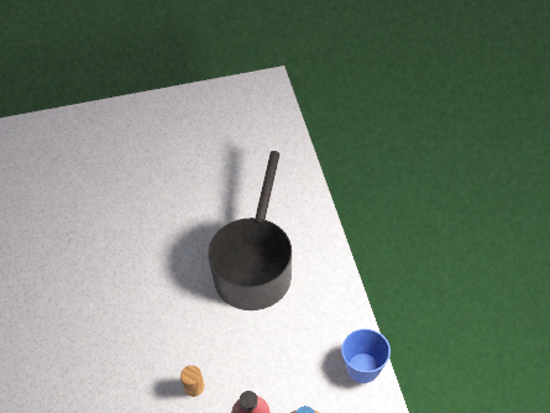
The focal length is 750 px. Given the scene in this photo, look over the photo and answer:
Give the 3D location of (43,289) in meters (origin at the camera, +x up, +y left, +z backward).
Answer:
(-0.176, 0.487, -1.590)

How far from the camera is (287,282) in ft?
5.044

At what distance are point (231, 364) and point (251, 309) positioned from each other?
12.5cm

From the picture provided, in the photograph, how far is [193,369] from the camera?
55.24 inches

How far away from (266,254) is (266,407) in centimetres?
43.3

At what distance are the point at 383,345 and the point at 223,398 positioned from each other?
1.056 ft

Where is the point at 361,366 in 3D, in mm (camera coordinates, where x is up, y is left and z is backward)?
(-311, -168, -1451)

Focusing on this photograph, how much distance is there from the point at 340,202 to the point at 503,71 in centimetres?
88.0

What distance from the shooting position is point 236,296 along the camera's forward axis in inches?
59.12

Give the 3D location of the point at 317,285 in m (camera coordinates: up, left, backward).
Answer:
(-0.165, -0.088, -1.573)

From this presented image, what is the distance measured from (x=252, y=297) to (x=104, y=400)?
345 mm

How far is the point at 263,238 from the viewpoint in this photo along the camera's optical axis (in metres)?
1.611

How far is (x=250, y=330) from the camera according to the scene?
4.964ft

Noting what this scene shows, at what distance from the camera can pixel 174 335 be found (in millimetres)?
1512

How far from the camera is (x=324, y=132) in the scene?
2.659m

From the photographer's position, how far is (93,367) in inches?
58.08

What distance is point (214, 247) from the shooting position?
1.557 metres
